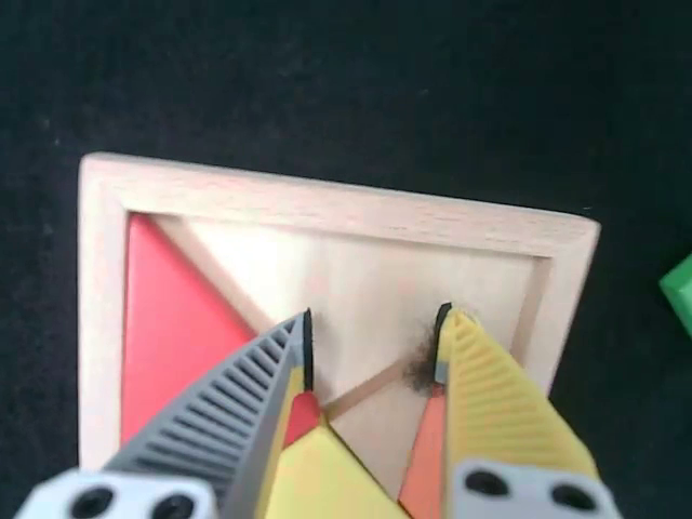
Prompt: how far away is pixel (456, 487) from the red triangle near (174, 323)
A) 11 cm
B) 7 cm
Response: B) 7 cm

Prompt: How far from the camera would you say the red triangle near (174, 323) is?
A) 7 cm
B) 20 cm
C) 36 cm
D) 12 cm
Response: D) 12 cm

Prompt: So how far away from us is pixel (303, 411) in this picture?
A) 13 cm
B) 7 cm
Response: A) 13 cm

